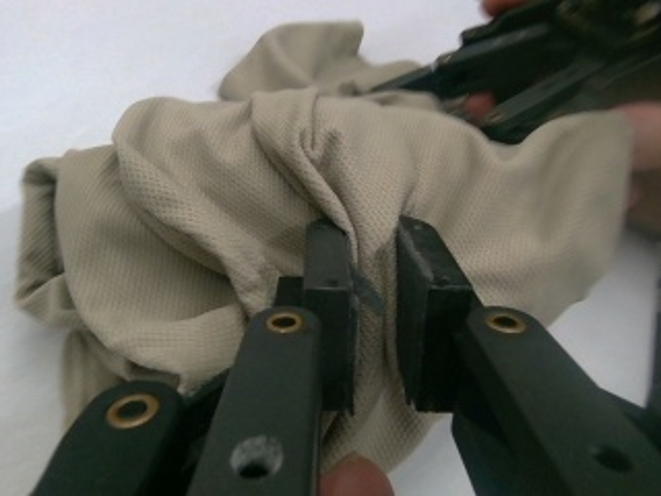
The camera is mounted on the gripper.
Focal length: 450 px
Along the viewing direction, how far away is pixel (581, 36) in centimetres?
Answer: 18.1 cm
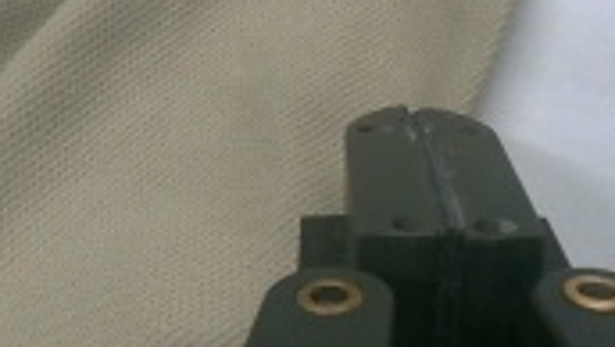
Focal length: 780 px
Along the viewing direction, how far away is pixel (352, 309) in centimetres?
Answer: 7.0 cm
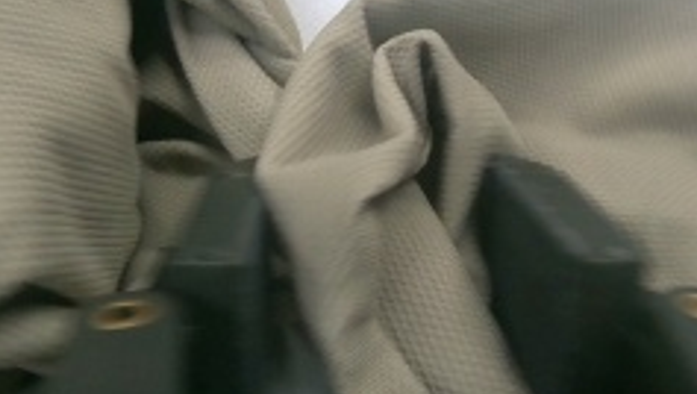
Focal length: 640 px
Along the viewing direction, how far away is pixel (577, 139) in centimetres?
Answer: 12.7 cm
